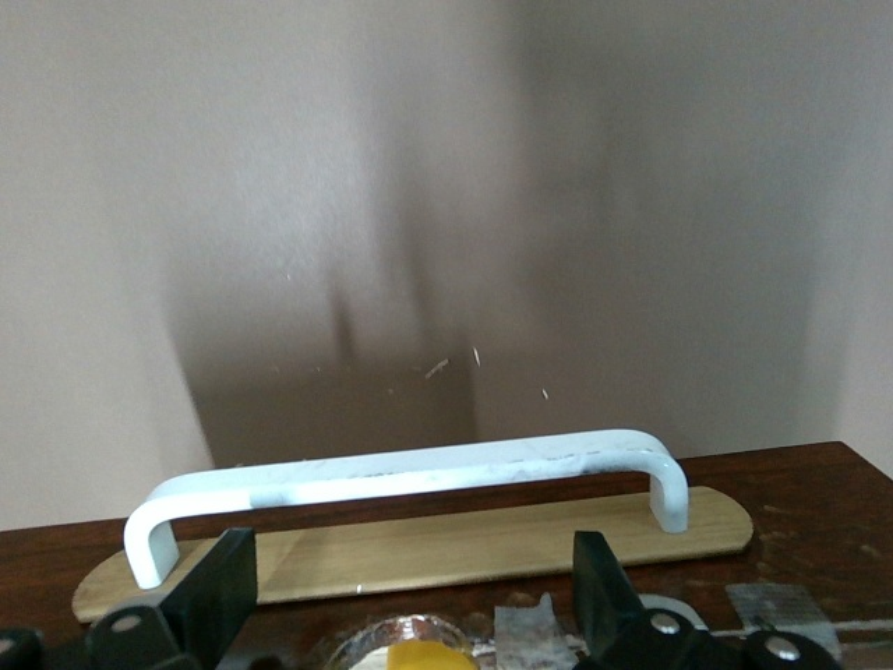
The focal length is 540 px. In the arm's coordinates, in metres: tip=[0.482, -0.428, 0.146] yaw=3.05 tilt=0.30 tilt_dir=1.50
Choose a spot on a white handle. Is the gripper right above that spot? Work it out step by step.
White handle: at (405, 483)
Going straight down, the gripper lands at: (429, 348)
Gap right in the image ≈ -0.003 m
Gap up in the image ≈ 0.015 m, after correcting for the viewing angle (in raw pixels, the point is below the landing spot)
Image right, in the arm's axes = (cos(yaw), sin(yaw)) = (cos(3.05), sin(3.05)) = (-0.996, 0.091)
Image up, in the arm's axes = (-sin(yaw), cos(yaw)) = (-0.091, -0.996)
Move = gap right · image right + gap up · image up = -0.003 · (-0.996, 0.091) + 0.015 · (-0.091, -0.996) = (0.002, -0.015) m
Target = tip + move = (0.482, -0.428) + (0.002, -0.015) = (0.484, -0.443) m
Length of the move = √(0.002² + (-0.015)²) = 0.015 m
Lined up (within 0.02 m)? 0.015 < 0.02, so yes
